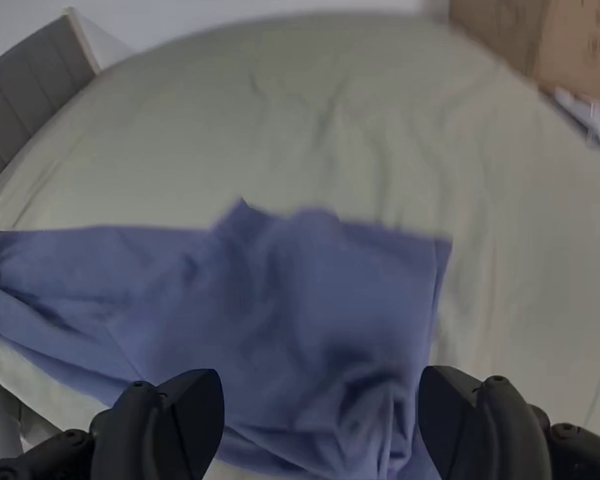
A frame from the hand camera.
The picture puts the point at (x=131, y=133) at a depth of 15.5 inches.
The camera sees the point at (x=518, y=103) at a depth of 13.2 inches.
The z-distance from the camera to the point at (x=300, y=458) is 5.5 inches.
